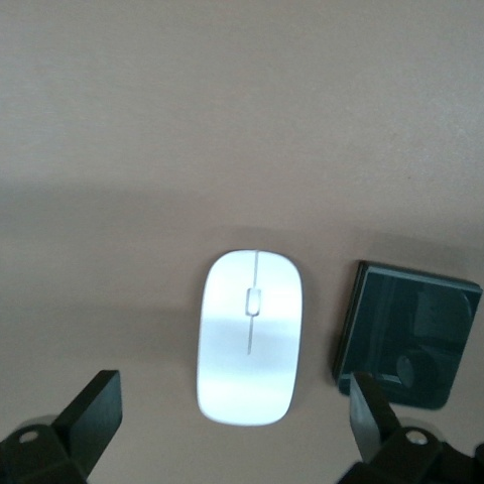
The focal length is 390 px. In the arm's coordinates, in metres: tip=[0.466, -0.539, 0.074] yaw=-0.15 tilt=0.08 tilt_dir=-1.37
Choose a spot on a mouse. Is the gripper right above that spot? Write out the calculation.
Mouse: pixel (249, 338)
Spot straight below the gripper: (238, 341)
Error right in the image: about 0.006 m
Error up in the image: about 0.002 m
Image right, in the arm's axes = (cos(yaw), sin(yaw)) = (cos(-0.15), sin(-0.15)) = (0.989, -0.149)
Image up, in the arm's axes = (-sin(yaw), cos(yaw)) = (0.149, 0.989)
Move = error right * image right + error up * image up = 0.006 * (0.989, -0.149) + 0.002 * (0.149, 0.989) = (0.006, 0.001) m
New position = tip + move = (0.466, -0.539) + (0.006, 0.001) = (0.472, -0.538) m
Distance to move = sqrt(0.006^2 + 0.001^2) = 0.006 m
Lined up (within 0.02 m)? 0.006 < 0.02, so yes
